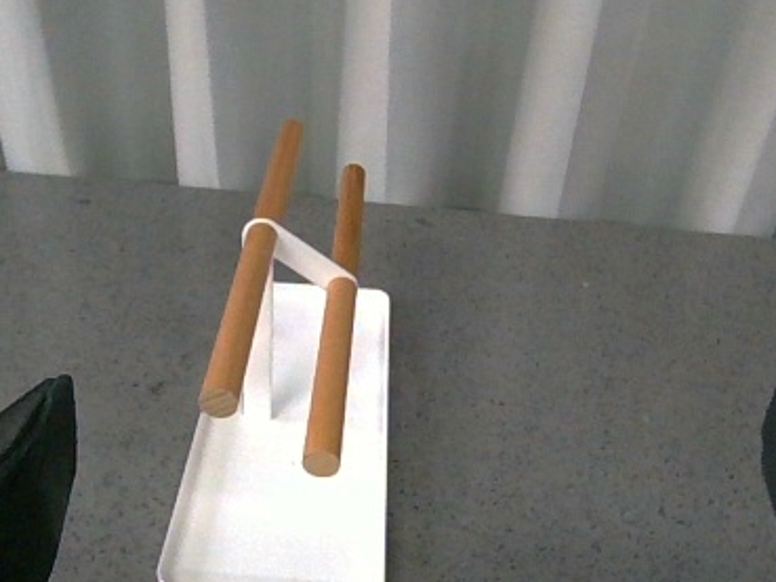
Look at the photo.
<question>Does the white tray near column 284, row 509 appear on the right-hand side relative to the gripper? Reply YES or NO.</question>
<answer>NO</answer>
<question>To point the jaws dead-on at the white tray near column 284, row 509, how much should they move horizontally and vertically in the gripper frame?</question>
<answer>left by 3.5 cm and down by 26.9 cm</answer>
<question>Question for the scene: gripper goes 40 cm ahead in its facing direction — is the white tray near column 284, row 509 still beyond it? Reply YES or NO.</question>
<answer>NO</answer>
